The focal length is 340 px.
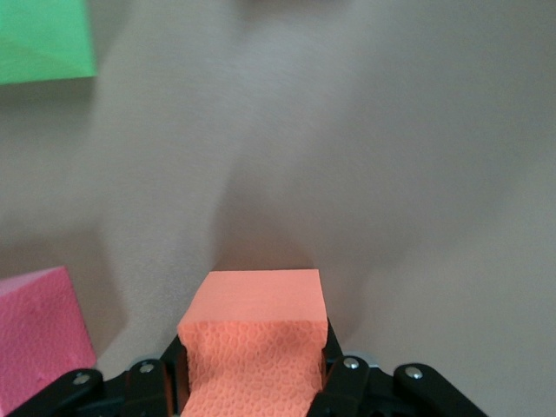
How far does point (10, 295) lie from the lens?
0.147m

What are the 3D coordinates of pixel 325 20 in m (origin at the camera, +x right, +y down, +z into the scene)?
(0.022, -0.093, 0.164)

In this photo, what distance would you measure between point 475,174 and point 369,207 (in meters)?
0.058

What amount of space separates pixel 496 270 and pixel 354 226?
0.084m

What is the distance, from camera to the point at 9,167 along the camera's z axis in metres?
0.177

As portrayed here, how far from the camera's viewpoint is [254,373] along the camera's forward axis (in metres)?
0.123

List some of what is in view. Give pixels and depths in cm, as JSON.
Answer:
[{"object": "block", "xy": [253, 305], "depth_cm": 13.7}]

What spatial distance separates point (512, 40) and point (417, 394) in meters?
0.172

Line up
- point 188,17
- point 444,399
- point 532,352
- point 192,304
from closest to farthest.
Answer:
point 444,399 → point 192,304 → point 188,17 → point 532,352

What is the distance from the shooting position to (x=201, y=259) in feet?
0.605

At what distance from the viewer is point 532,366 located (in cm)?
19.3

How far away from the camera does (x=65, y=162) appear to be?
0.580ft

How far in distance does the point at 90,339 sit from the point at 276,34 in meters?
0.195

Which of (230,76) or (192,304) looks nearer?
(192,304)

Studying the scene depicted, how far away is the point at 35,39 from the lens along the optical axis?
6.00 inches

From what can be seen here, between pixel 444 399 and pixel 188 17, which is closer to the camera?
pixel 444 399

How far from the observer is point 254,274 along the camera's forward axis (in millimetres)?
175

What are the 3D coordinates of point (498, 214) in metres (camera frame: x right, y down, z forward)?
(0.118, 0.002, 0.180)
